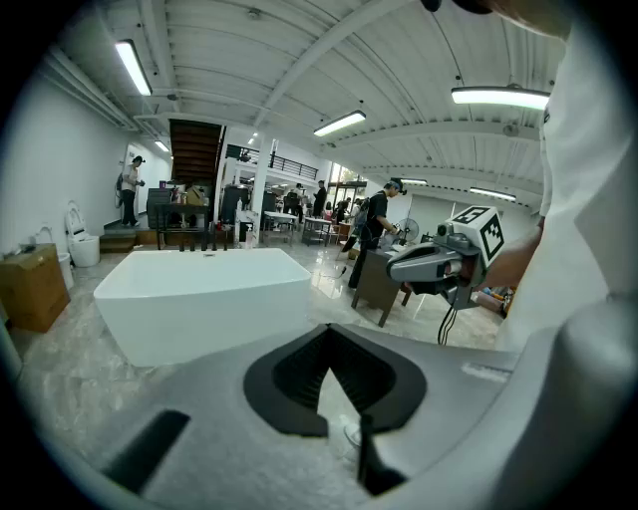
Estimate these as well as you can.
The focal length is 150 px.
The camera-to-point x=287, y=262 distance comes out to 1.36m.
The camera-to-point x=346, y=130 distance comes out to 2.73m.
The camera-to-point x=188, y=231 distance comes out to 2.34m.
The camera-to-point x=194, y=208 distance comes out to 2.21m.
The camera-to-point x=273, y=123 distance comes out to 2.74m.
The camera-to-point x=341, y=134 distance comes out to 2.95m.
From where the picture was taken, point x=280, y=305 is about 1.05m away.
